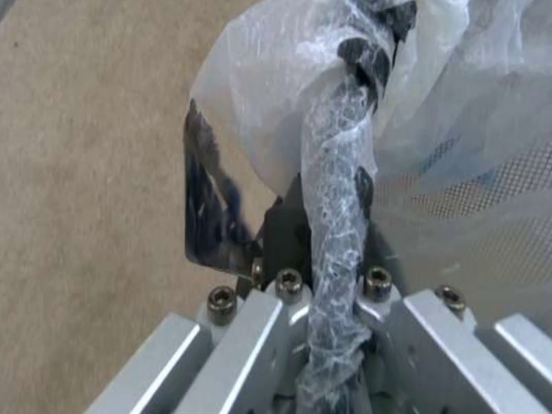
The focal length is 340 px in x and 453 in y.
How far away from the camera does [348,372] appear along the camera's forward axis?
99mm

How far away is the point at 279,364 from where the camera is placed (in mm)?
93

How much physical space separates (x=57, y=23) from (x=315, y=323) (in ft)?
1.955

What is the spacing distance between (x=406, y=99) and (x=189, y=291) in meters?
0.336

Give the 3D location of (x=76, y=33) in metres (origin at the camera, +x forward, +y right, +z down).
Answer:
(0.516, -0.307, -0.200)

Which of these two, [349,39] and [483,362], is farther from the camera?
[349,39]

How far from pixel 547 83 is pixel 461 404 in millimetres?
159

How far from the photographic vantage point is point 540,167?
0.189 metres

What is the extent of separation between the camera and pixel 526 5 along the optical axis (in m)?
0.159

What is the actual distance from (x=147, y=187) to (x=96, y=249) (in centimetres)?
8.5

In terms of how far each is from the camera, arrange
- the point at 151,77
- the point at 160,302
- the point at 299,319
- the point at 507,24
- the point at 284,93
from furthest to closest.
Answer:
the point at 151,77
the point at 160,302
the point at 507,24
the point at 284,93
the point at 299,319

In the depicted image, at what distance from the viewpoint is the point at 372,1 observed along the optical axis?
0.122 m

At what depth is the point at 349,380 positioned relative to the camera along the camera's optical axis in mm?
100

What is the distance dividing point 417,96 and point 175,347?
0.116 m

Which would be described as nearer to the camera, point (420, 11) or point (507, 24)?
point (420, 11)

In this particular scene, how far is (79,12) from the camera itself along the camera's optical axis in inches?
20.85

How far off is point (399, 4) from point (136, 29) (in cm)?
51.0

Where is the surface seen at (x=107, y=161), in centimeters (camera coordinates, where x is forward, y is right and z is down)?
(45.6, -22.7, -4.6)

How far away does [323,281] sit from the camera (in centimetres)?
10.4

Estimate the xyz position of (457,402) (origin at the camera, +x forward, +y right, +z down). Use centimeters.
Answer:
(7.3, 4.0, 3.2)

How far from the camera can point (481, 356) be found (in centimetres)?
7.3

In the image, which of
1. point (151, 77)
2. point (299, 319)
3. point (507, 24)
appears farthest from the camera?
point (151, 77)

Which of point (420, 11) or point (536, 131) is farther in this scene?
point (536, 131)
